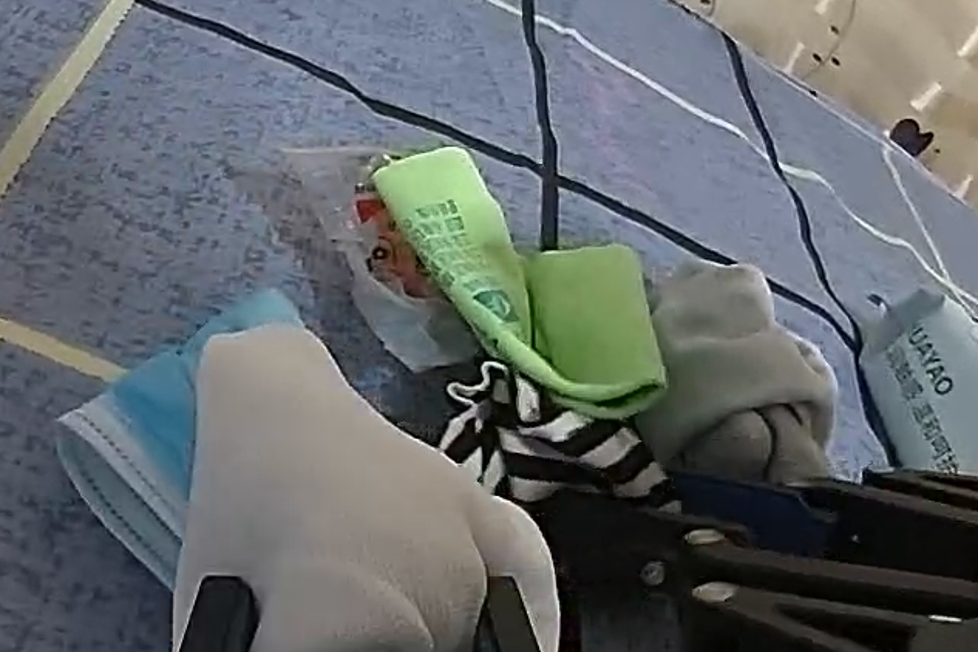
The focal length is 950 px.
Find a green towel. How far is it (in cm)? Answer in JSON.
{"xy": [564, 314], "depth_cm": 23.7}
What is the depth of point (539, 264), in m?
0.25
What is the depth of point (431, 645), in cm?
11.0
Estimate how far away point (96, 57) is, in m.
0.28
